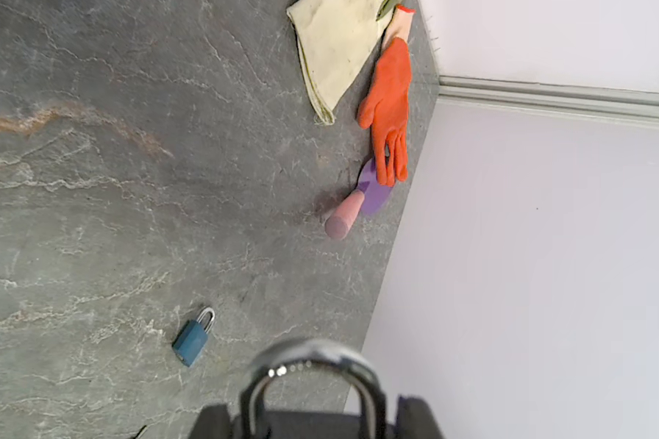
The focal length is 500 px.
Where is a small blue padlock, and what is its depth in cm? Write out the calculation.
Pixel: (193, 334)
Edge pixels: (180, 358), (210, 308)
Size in the image = sqrt((210 - 180)^2 + (358 - 308)^2) = 58 px
Physical size ≈ 4.3 cm
Distance = focal length * physical size / size in the image = 500 * 4.3 / 58 = 37.1 cm
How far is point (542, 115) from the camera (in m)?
0.848
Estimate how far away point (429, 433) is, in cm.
8.3
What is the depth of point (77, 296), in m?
0.298
